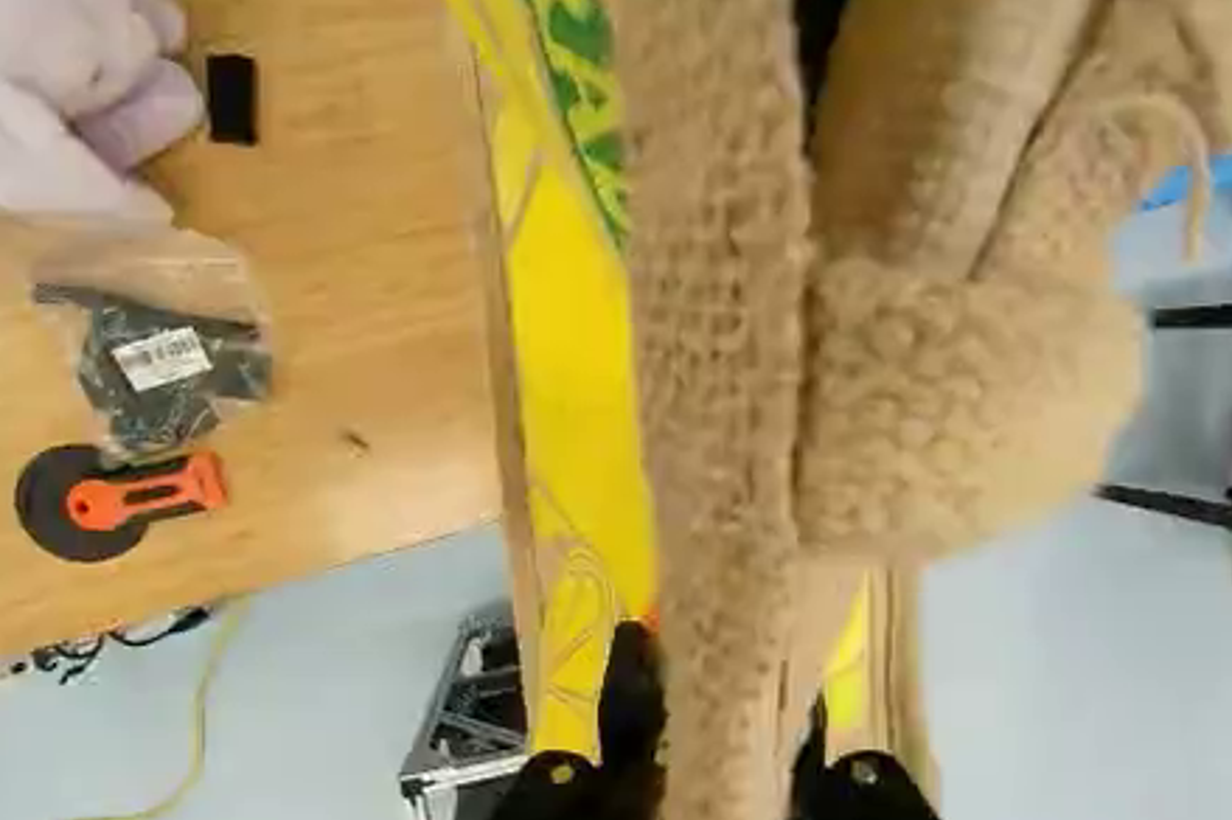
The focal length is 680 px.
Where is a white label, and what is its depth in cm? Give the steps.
Location: (166, 358)
Edges: (125, 371), (199, 346)
Span in the image = sqrt((199 - 125)^2 + (371 - 346)^2) = 78 px
True span ≈ 5.4 cm
Depth = focal length * true span / span in the image = 680 * 5.4 / 78 = 47.1 cm
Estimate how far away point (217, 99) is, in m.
0.478
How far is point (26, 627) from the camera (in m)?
0.512
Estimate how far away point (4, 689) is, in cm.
108.5
